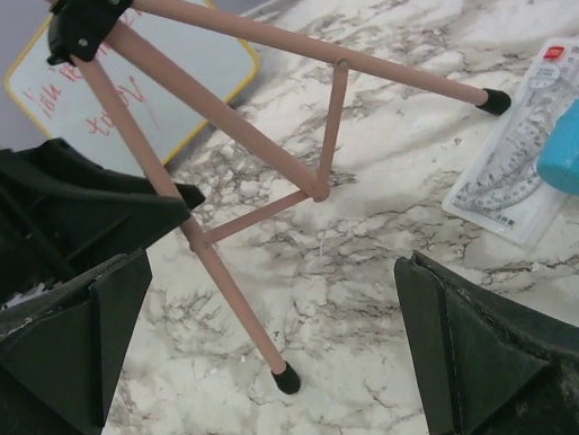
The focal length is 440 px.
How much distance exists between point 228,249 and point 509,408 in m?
0.470

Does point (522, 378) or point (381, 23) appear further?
point (381, 23)

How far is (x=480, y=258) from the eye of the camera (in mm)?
330

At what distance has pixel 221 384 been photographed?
17.59 inches

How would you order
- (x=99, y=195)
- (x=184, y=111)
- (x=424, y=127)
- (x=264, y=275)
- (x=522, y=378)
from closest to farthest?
(x=522, y=378)
(x=99, y=195)
(x=424, y=127)
(x=264, y=275)
(x=184, y=111)

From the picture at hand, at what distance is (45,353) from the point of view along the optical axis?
0.089 m

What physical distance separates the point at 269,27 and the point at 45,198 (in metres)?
0.182

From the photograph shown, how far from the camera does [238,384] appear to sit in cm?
43.2

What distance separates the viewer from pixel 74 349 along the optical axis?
0.334ft

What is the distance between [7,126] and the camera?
0.743 meters

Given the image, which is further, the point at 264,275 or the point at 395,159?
the point at 264,275

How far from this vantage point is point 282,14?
28.04 inches

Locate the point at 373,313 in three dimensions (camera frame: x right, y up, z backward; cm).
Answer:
(7.0, -8.0, -37.0)

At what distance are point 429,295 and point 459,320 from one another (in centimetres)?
1.9

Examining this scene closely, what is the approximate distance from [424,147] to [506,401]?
13.97 inches

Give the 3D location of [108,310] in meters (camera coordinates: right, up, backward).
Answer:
(-0.049, -0.025, -0.121)

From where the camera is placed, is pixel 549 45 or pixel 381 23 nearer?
pixel 549 45

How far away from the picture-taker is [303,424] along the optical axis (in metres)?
0.368

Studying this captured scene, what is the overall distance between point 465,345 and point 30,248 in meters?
0.271

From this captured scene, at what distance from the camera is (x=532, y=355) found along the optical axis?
70 millimetres

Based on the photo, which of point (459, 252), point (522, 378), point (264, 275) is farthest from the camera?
point (264, 275)

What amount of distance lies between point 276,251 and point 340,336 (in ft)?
0.425

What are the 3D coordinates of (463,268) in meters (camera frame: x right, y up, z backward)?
(0.132, -0.039, -0.336)
